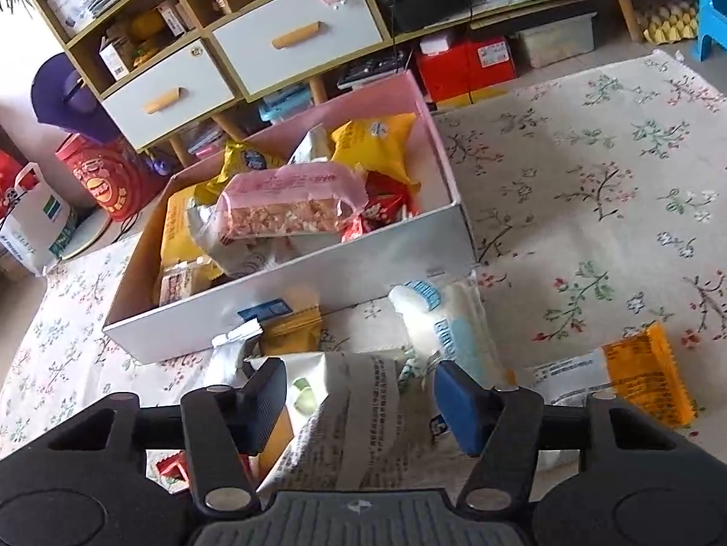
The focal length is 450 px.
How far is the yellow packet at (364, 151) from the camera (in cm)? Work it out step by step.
Real size ≈ 4.8 cm
Endpoints: (334, 153), (404, 150)
Size in pixels = √((404 − 334)² + (153 − 150)²) = 70 px
Depth = focal length × real size ÷ size in pixels = 450 × 4.8 ÷ 70 = 30.9 cm
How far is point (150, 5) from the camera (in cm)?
101.1
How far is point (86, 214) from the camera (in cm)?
158.9
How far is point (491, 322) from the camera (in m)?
0.21
